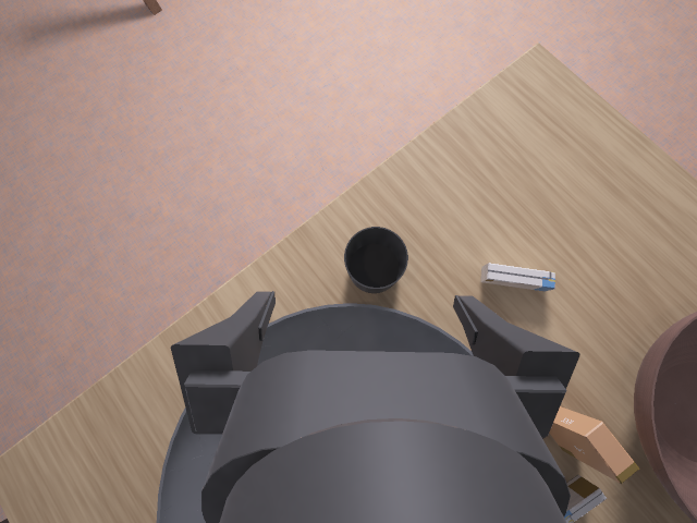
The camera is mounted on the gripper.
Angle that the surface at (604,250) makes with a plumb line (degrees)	90°
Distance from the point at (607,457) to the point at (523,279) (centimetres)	13.3 cm
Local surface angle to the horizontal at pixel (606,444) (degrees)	0°
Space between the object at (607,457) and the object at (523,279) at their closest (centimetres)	9.4 cm
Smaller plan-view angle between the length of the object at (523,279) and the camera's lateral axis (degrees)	9°
